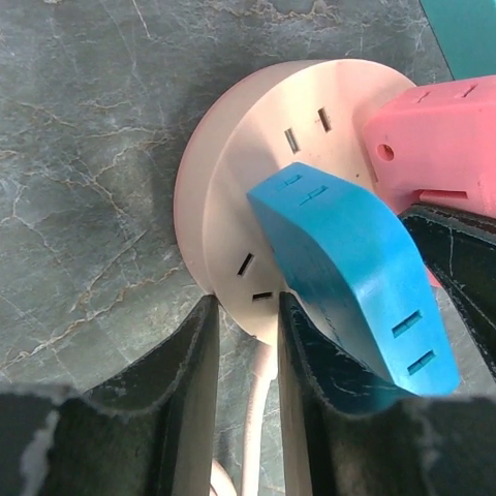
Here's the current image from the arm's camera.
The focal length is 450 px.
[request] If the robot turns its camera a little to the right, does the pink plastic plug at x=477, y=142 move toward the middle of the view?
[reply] yes
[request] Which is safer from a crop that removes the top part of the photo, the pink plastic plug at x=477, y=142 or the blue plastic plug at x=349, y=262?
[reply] the blue plastic plug
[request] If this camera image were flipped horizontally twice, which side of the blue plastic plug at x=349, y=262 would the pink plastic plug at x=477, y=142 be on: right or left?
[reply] right
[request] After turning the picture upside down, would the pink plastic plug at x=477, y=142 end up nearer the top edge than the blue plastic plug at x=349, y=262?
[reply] no
